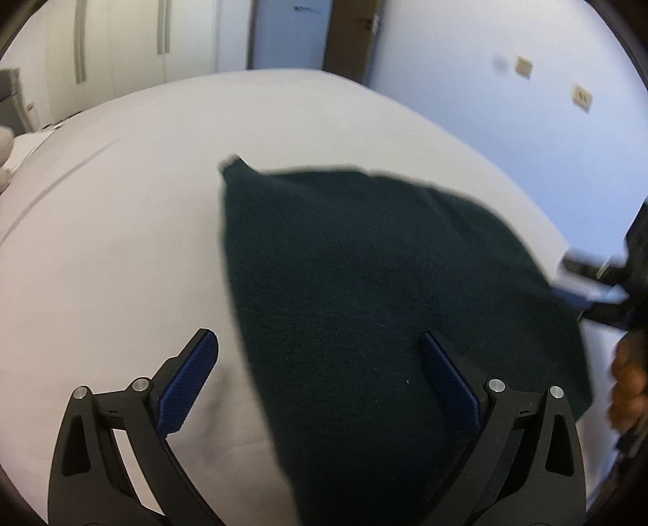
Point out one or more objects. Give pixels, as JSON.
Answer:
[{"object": "folded dark green knitted garment", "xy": [384, 304]}, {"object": "white bed", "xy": [121, 242]}]

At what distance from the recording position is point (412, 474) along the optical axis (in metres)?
0.08
